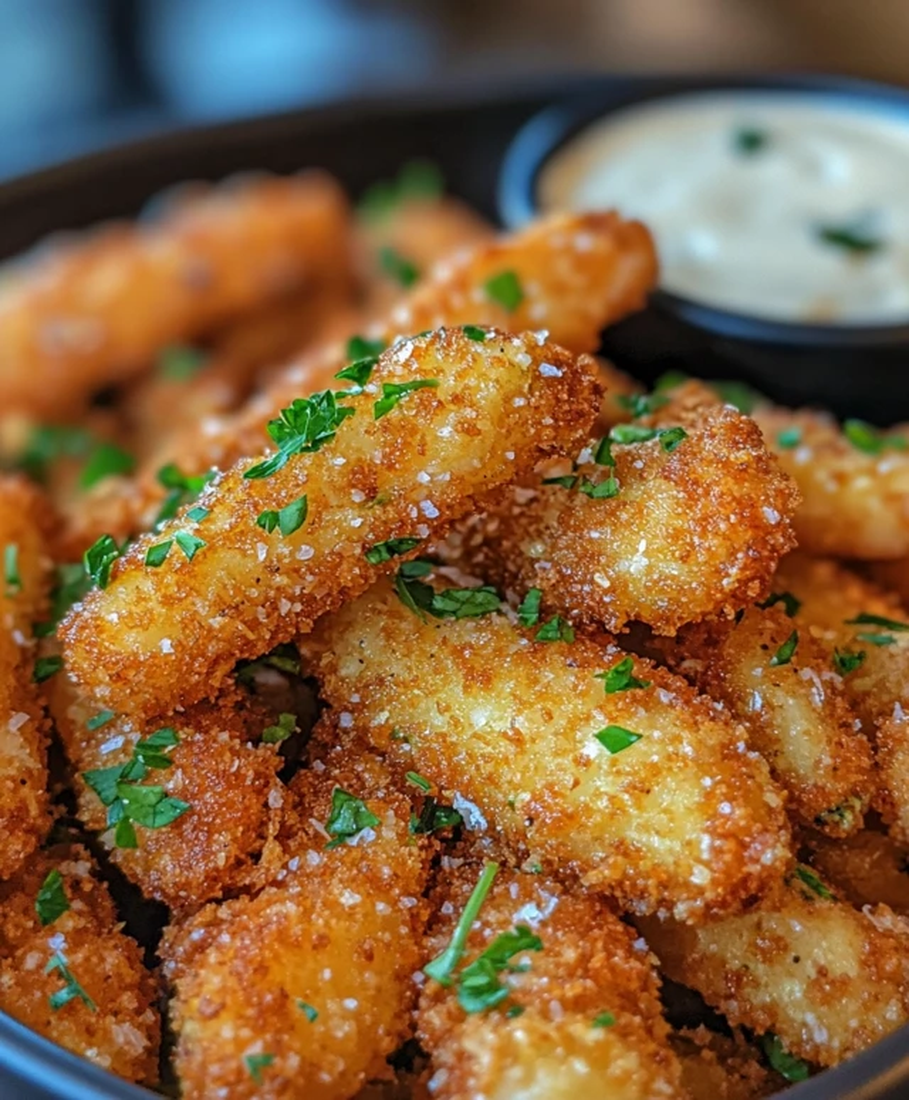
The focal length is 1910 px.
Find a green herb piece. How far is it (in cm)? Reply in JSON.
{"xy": [462, 930], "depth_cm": 23.0}
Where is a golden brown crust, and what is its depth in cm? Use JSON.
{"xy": [338, 526], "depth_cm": 23.8}
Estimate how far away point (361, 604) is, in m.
0.251
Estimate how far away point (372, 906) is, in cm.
23.4
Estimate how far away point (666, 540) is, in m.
0.238
